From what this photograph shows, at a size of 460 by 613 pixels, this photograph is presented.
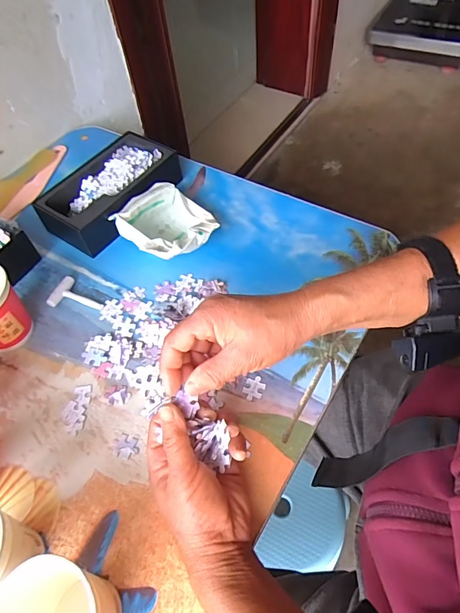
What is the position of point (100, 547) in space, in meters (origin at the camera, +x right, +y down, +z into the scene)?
(-0.109, 0.203, 0.342)

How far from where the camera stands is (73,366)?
1.440ft

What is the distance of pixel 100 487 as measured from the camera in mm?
369

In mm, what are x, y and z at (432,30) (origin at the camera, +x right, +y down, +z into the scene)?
(745, -1016, 1499)

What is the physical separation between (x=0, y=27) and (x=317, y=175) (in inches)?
38.55

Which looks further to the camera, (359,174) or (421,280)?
(359,174)

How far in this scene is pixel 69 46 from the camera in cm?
61.9

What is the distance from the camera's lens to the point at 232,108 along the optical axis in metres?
1.528

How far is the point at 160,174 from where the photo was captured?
0.567m

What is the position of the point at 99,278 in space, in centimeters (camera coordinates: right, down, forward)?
(-16.1, -3.4, 50.4)

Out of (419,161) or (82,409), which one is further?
(419,161)

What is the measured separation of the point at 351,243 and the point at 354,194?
2.682ft

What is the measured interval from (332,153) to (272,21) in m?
0.471

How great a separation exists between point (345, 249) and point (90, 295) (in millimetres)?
317

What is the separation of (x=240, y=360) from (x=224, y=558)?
14.3 cm

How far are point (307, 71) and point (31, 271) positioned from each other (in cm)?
133.1

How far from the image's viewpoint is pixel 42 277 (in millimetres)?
509

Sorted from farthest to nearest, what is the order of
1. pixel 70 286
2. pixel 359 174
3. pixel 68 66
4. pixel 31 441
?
pixel 359 174 > pixel 68 66 > pixel 70 286 > pixel 31 441

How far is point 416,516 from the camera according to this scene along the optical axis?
0.920 feet

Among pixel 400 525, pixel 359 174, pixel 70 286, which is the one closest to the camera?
pixel 400 525

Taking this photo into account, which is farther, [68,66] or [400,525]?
[68,66]

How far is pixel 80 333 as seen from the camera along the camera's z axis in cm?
46.1

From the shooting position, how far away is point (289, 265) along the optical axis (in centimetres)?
50.1
